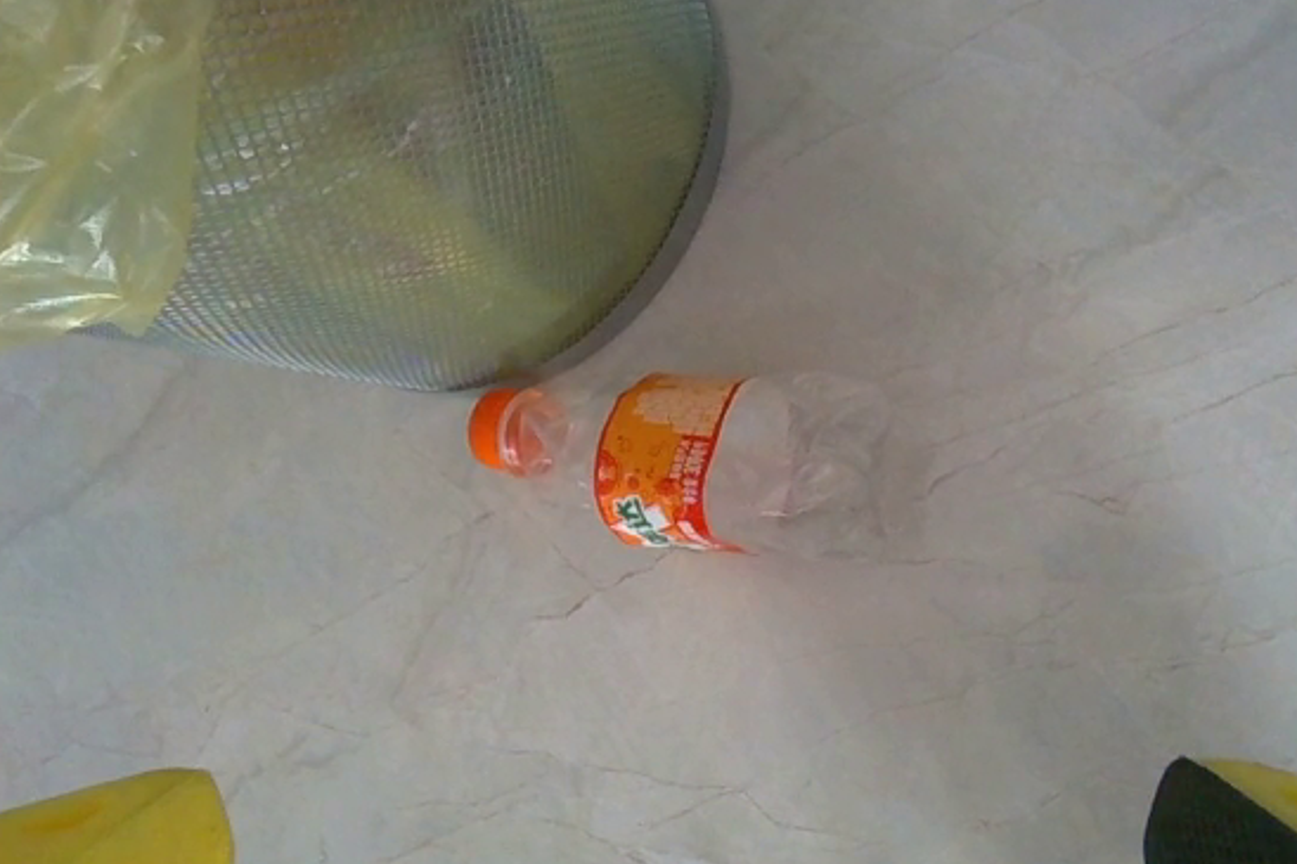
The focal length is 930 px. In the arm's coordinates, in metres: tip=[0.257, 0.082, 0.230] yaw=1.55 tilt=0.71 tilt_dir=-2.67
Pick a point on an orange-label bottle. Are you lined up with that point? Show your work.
Orange-label bottle: pixel (661, 436)
Where the gripper would land if it went straight down: (951, 668)
Gap right in the image ≈ -0.074 m
Gap up in the image ≈ 0.070 m
Image right, in the arm's axes = (cos(yaw), sin(yaw)) = (cos(1.55), sin(1.55)) = (0.021, 1.000)
Image up, in the arm's axes = (-sin(yaw), cos(yaw)) = (-1.000, 0.021)
Move = gap right · image right + gap up · image up = -0.074 · (0.021, 1.000) + 0.070 · (-1.000, 0.021) = (-0.072, -0.073) m
Target = tip + move = (0.257, 0.082) + (-0.072, -0.073) = (0.185, 0.009) m
Length of the move = √((-0.072)² + (-0.073)²) = 0.103 m
Lined up (within 0.02 m)? 0.103 ≥ 0.02, so no
